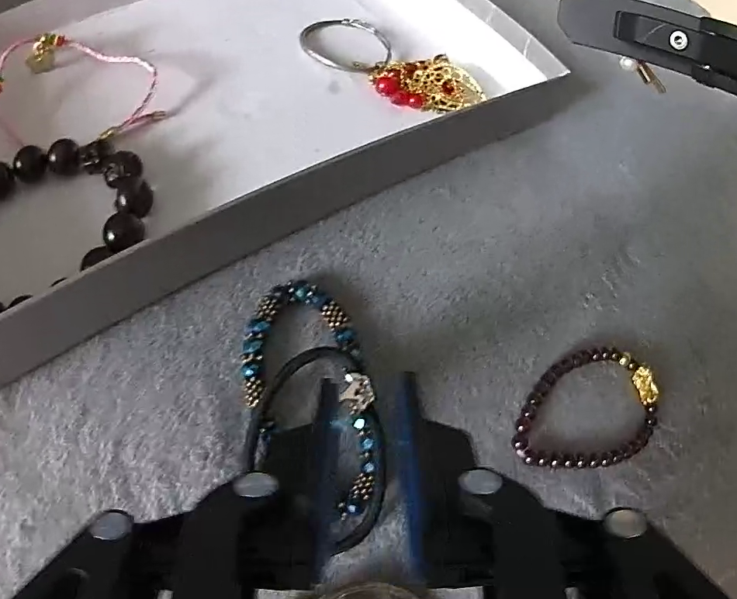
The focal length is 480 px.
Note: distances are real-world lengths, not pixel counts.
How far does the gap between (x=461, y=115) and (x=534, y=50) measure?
93 mm

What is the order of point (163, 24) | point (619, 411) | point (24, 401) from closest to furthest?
point (24, 401)
point (619, 411)
point (163, 24)

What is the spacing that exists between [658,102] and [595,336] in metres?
0.248

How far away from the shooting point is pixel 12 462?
0.106m

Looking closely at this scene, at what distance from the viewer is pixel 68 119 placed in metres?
0.162

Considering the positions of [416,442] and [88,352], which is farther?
[88,352]

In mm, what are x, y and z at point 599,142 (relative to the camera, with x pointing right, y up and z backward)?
(135, 90, -246)

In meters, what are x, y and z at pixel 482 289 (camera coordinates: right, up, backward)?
(0.042, 0.004, -0.175)

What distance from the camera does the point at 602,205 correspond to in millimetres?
218

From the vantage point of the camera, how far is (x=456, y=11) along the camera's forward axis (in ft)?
0.775

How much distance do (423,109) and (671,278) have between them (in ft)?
0.495

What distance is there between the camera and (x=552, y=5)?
13.27 inches

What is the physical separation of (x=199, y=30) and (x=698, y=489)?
0.318m

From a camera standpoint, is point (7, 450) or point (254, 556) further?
point (7, 450)

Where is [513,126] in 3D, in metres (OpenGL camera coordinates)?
(0.070, 0.083, -0.211)

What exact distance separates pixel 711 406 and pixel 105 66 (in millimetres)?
327

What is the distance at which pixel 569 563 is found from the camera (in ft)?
0.203

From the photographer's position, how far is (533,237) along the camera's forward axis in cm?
19.4

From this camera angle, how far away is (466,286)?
0.173 meters

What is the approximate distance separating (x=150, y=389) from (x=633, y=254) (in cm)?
21.5

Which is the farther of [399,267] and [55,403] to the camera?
[399,267]

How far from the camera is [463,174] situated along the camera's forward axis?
20.0 cm

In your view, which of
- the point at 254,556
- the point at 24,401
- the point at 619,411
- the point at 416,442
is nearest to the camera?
the point at 254,556
